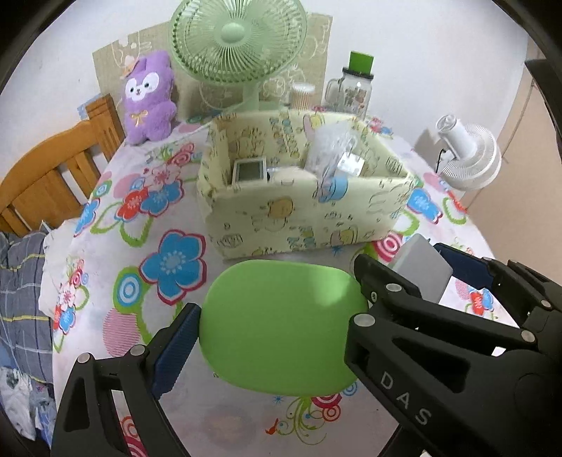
1. Estimate how far from the lens point (431, 311) is. Report lengths in centimetres. Digits only.
6.1
2. Estimate depth: point (273, 378). Report lengths in centimetres. Digits only.
9.3
3. Please report the distance between the lens and point (300, 398). Report lengths in centimetres. Digits only.
15.4
4. Checking: how far is point (272, 218) from my camera right now? Report lengths in centimetres. Digits only.
17.5
5. Checking: how far is point (136, 170) from my camera right now? Report lengths in centimetres. Digits only.
32.2
